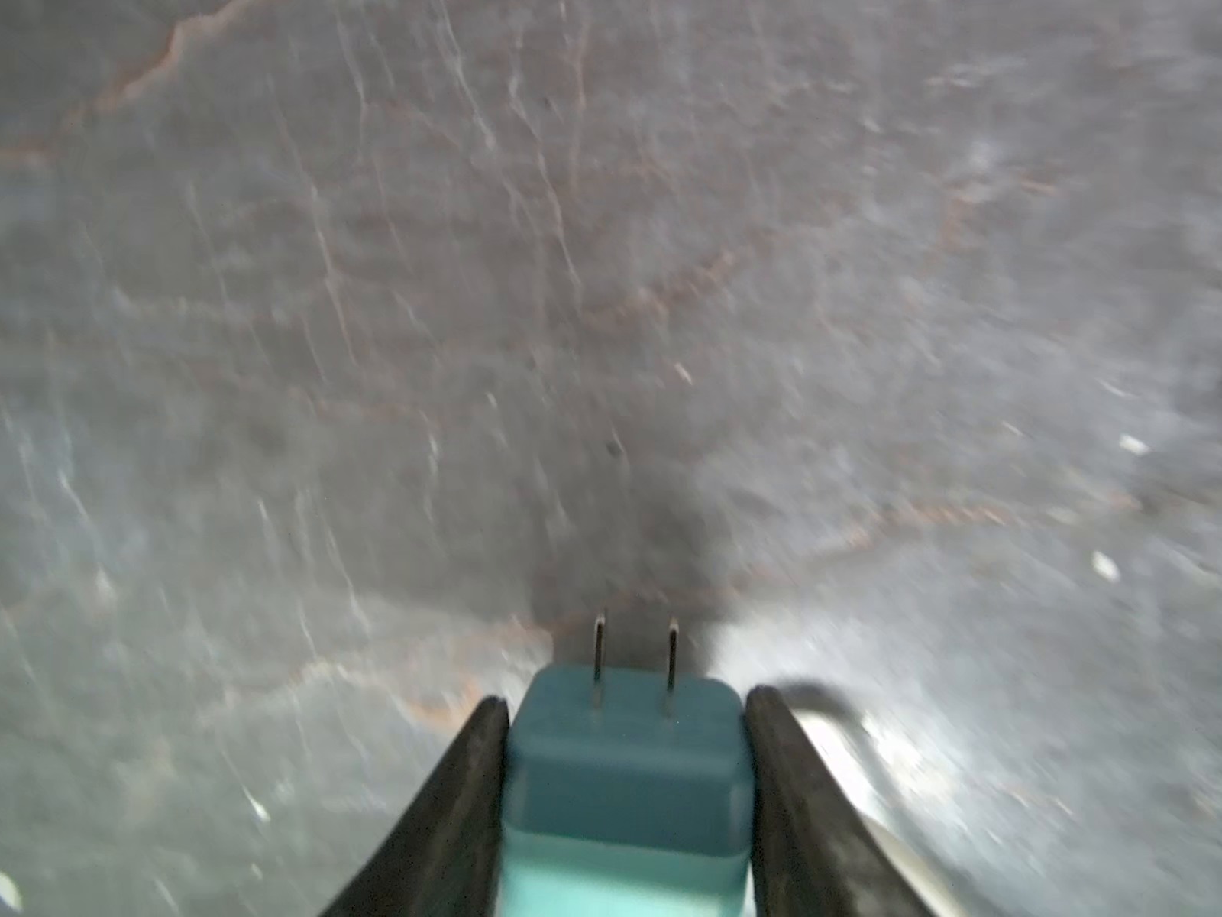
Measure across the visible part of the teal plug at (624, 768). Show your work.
True size ≈ 3.6 cm
Opposite edges: (507, 764), (753, 773)
Size in pixels = √((753 − 507)² + (773 − 764)²) = 246 px
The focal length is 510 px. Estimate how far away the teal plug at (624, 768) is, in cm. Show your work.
Depth = focal length × true size / size in pixels = 510 × 3.6 / 246 = 7.5 cm
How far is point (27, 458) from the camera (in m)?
0.110
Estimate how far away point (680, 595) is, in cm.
11.1
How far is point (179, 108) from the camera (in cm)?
9.7
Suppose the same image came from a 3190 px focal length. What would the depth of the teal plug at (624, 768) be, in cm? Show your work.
Depth = focal length × true size / size in pixels = 3190 × 3.6 / 246 = 46.7 cm
